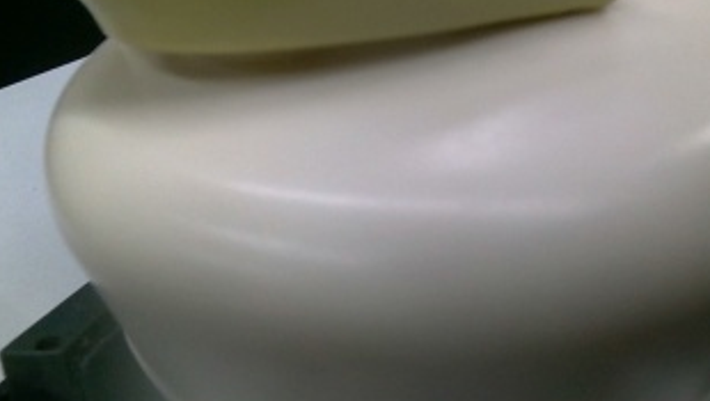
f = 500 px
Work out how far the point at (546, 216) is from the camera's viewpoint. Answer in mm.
45mm

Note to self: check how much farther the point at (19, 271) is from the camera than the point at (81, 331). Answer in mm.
141mm

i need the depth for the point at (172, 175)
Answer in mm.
53mm

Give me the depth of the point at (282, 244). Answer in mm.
46mm

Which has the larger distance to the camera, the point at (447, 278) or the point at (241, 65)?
the point at (241, 65)

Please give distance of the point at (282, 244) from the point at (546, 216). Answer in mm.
24mm

